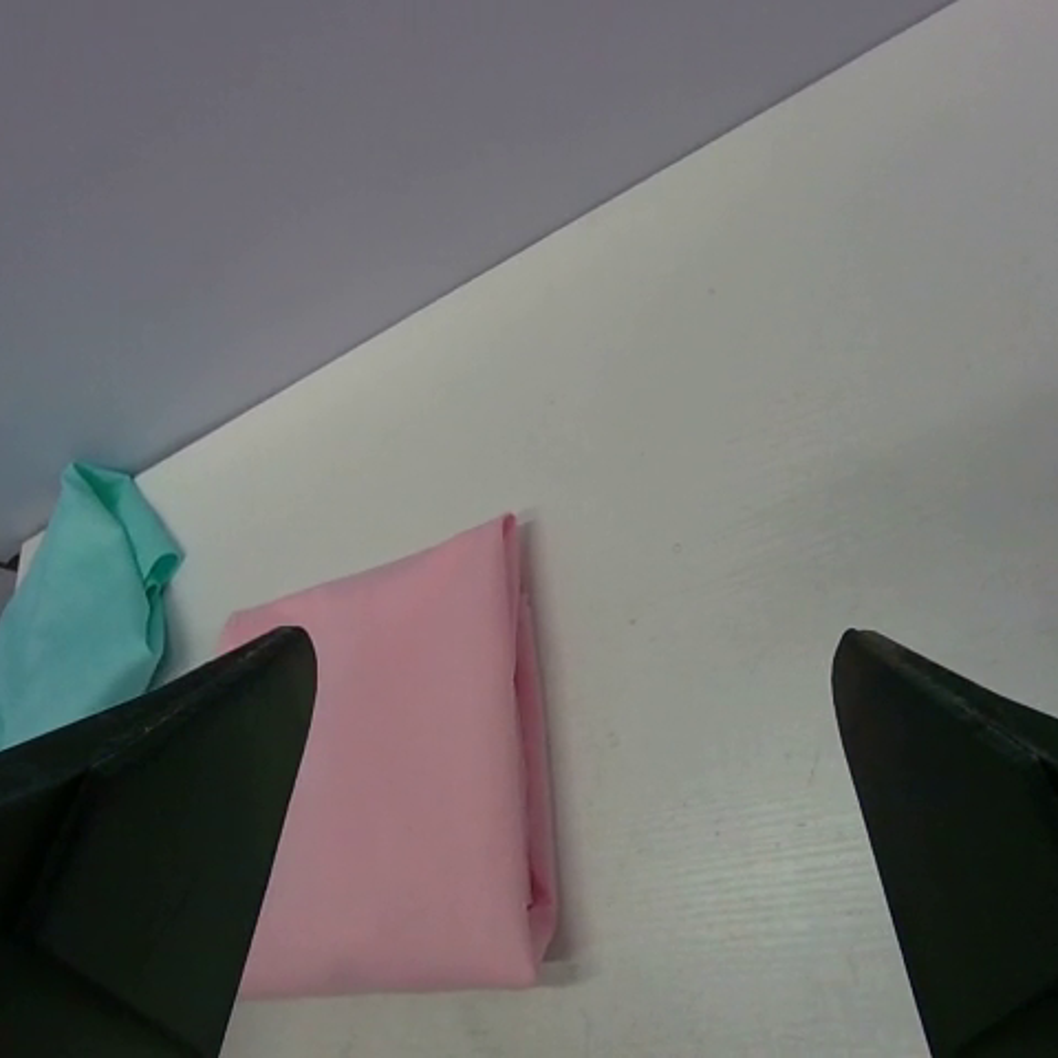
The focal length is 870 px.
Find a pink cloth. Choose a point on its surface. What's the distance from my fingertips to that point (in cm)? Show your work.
Where the fingertips would meet: at (555, 635), depth: about 14.9 cm
Pink cloth: at (413, 865), depth: about 41.0 cm
Forward = object depth - fingertip depth = 41.0 - 14.9 = 26.1 cm
Right of the fingertips: about -7.3 cm
Down from the fingertips: about 14.2 cm
Distance = sqrt(forward^2 + right^2 + down^2) = sqrt(26.1^2 + (-7.3)^2 + 14.2^2) = 30.6 cm
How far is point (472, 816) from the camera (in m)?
0.399
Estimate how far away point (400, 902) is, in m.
0.405
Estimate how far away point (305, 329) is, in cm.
55.7
